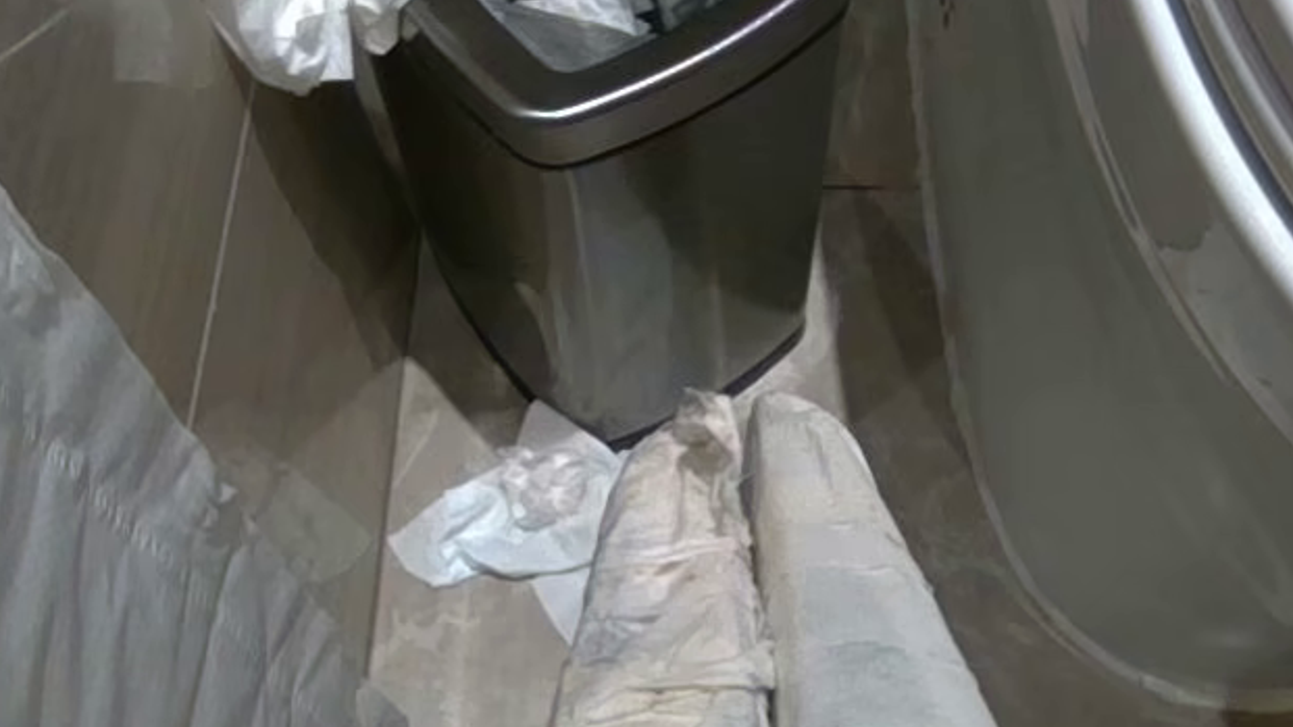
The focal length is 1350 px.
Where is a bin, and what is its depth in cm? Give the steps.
Pixel: (611, 155)
Edge pixels: (384, 121), (835, 38)
Size in the image = sqrt((835 - 384)^2 + (121 - 38)^2) = 459 px
Actual size ≈ 19.8 cm
Distance from the camera = focal length * actual size / size in the image = 1350 * 19.8 / 459 = 58.2 cm
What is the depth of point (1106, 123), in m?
0.40
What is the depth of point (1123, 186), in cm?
39.2
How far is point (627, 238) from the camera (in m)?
0.60
